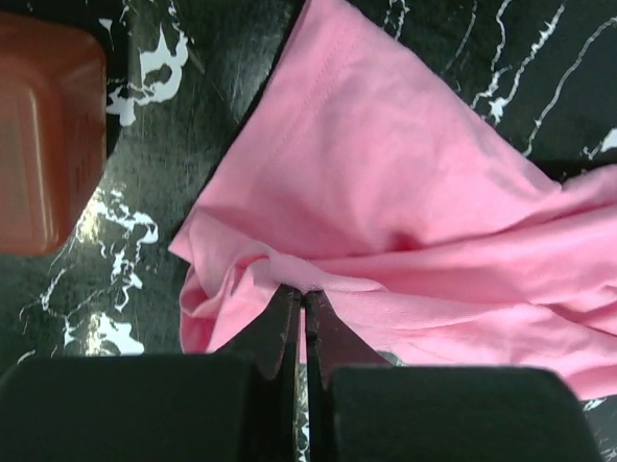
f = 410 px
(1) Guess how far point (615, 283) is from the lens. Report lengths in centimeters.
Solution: 25.9 centimeters
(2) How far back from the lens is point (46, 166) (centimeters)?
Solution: 10.5 centimeters
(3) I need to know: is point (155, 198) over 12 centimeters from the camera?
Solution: yes
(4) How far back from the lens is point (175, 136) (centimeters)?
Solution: 16.8 centimeters
